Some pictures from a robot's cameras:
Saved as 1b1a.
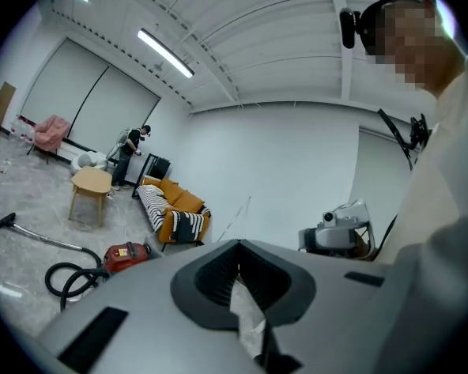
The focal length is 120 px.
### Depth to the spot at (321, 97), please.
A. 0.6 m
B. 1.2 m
B.

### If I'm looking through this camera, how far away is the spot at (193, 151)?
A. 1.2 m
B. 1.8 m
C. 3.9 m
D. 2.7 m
D.

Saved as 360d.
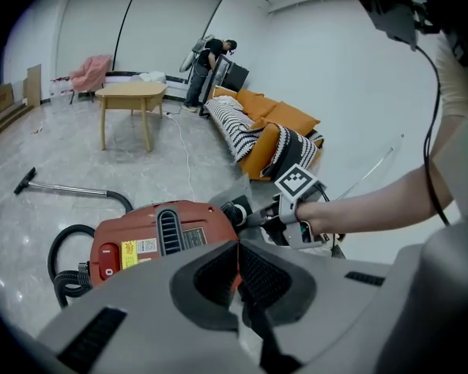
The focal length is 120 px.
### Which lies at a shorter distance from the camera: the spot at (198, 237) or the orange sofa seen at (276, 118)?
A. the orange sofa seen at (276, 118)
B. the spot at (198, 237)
B.

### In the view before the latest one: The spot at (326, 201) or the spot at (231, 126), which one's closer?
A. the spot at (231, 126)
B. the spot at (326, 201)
B.

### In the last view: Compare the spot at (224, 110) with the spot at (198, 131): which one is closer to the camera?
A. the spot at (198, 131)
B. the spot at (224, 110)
B.

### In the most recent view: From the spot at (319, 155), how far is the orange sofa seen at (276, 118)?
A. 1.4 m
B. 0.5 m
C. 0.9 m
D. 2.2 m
B.

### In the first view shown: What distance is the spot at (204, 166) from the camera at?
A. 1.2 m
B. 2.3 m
B.

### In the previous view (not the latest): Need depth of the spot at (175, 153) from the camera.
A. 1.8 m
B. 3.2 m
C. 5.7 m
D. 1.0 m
B.

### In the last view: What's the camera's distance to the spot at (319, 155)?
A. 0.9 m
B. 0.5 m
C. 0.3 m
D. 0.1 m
A.

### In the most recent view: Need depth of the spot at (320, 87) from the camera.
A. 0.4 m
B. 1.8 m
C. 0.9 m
C.

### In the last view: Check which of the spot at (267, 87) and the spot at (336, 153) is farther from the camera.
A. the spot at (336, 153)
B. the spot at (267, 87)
B.

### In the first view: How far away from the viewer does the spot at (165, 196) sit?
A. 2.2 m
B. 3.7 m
A.

